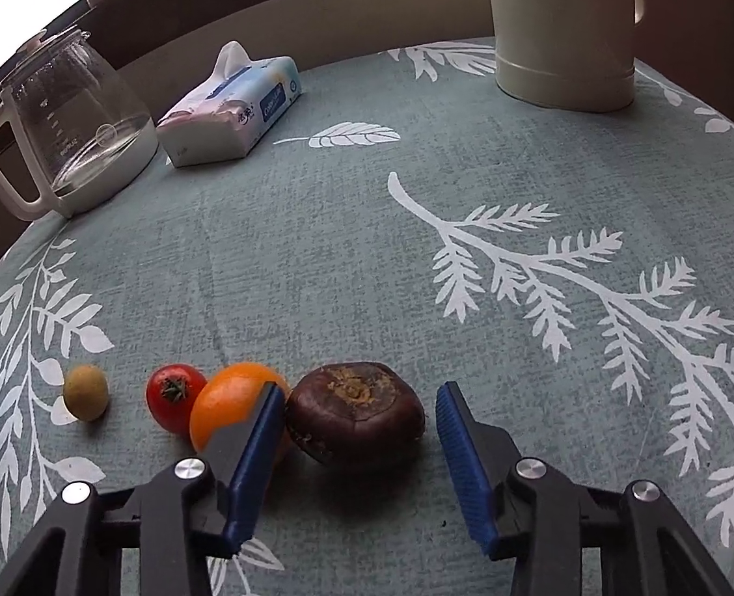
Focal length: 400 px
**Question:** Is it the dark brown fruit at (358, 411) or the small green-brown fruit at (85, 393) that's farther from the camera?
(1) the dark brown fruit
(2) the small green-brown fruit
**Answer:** 2

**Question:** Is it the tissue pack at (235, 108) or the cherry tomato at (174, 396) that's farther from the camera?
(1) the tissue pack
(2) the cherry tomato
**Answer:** 1

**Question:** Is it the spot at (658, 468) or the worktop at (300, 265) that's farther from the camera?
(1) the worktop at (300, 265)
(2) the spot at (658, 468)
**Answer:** 1

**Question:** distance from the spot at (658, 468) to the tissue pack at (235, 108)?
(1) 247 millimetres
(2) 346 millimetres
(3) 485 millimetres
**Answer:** 2

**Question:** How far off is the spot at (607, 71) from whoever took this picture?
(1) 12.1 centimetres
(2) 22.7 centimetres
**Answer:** 2

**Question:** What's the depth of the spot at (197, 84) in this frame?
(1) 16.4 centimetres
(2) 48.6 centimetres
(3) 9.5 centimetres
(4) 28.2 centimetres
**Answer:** 2

